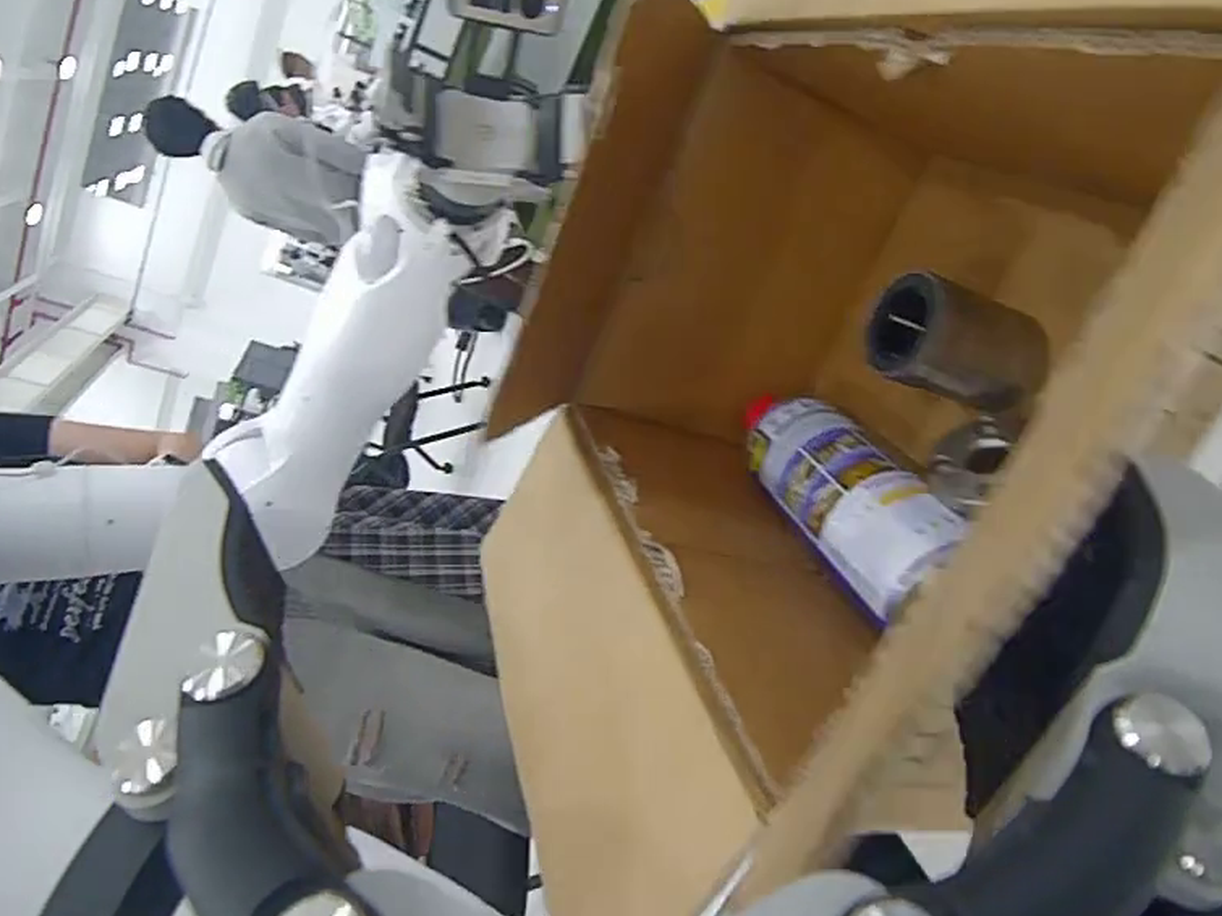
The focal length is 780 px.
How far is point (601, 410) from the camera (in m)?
0.472
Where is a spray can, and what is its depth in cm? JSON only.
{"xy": [881, 528], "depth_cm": 33.7}
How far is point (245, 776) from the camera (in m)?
0.073
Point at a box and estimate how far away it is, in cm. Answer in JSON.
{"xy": [1060, 114], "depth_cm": 26.6}
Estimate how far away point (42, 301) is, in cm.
611.3
